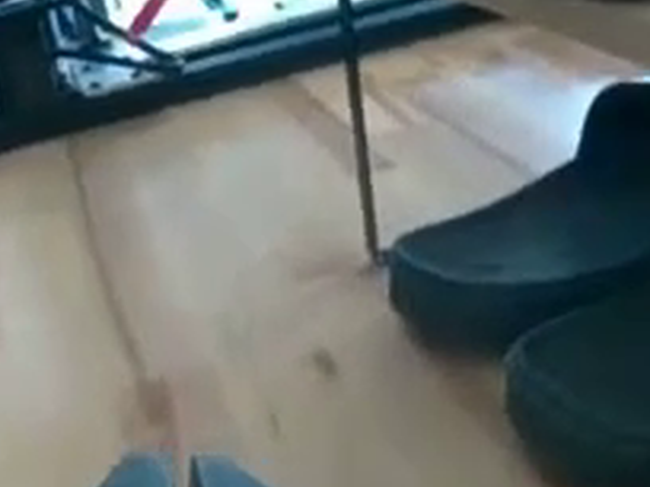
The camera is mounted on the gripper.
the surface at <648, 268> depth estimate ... 39.6 centimeters
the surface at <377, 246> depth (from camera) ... 49.6 centimeters
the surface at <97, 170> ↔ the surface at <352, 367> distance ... 30.0 centimeters
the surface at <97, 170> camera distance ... 64.6 centimeters
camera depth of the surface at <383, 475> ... 34.7 centimeters
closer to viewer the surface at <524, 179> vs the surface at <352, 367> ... the surface at <352, 367>
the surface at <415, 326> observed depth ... 42.7 centimeters
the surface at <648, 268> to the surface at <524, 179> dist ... 14.7 centimeters
